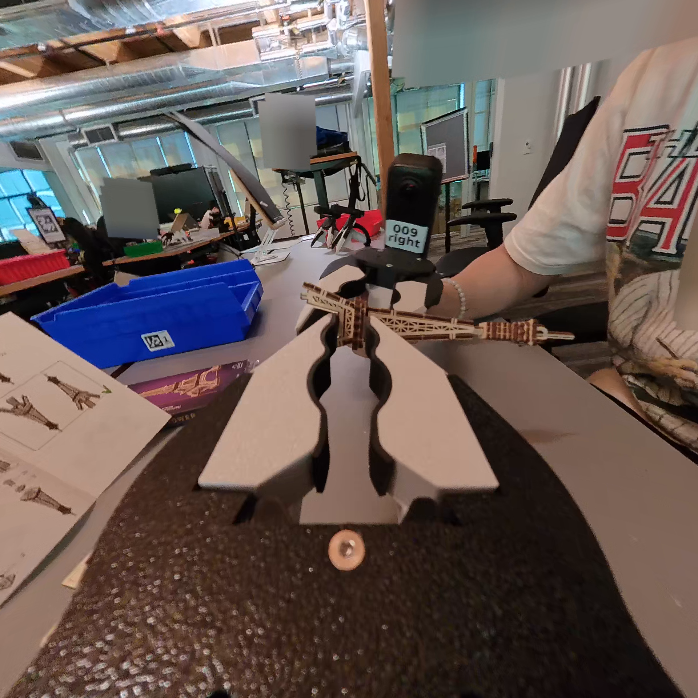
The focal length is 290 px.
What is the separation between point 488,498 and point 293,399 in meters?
0.054

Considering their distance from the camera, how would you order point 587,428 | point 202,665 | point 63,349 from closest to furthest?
point 202,665
point 587,428
point 63,349

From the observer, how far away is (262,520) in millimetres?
58

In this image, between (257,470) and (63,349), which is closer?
(257,470)

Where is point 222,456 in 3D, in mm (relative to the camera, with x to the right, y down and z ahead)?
(-30, 26, 70)

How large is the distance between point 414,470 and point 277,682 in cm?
4.1

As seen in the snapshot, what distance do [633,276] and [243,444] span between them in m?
0.377

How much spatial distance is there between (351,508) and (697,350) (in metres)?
0.297

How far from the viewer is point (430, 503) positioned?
6.0 centimetres

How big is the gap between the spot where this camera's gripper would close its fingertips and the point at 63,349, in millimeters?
295

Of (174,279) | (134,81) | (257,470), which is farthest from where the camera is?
(134,81)

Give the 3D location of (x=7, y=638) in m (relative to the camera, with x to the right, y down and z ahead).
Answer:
(-0.193, 0.164, 0.166)

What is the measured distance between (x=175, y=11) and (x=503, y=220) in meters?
3.713

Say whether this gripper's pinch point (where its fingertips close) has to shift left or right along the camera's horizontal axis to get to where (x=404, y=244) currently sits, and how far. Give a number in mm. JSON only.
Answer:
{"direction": "right", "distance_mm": 56}

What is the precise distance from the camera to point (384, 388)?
96 mm

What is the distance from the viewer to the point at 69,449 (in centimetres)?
24.7

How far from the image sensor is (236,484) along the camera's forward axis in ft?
0.210

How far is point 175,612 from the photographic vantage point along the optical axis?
0.141 feet

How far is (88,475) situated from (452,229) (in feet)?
17.655

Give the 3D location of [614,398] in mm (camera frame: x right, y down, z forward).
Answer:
(303, 57, 334)

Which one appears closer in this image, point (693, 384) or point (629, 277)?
point (693, 384)

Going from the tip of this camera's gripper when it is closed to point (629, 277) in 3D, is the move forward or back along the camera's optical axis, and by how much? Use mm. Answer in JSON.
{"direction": "forward", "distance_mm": 133}

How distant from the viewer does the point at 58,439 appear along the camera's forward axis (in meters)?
0.245

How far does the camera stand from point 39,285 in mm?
1614

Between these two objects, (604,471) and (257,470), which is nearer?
(257,470)

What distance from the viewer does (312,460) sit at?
0.229 feet

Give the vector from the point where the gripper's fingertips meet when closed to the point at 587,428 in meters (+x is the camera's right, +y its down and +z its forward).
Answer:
(0.188, 0.077, 0.079)
